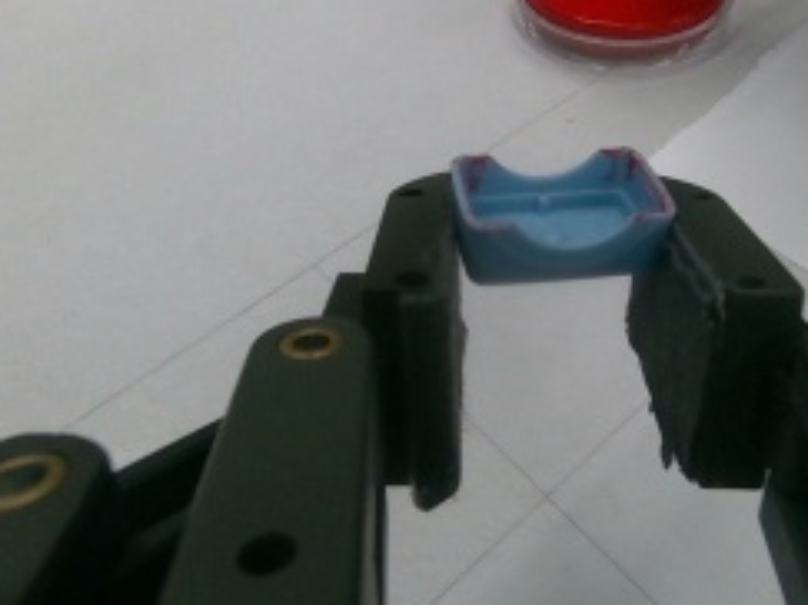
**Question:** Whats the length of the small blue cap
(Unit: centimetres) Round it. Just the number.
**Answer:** 3

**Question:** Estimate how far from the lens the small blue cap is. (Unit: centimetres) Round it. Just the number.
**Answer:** 11

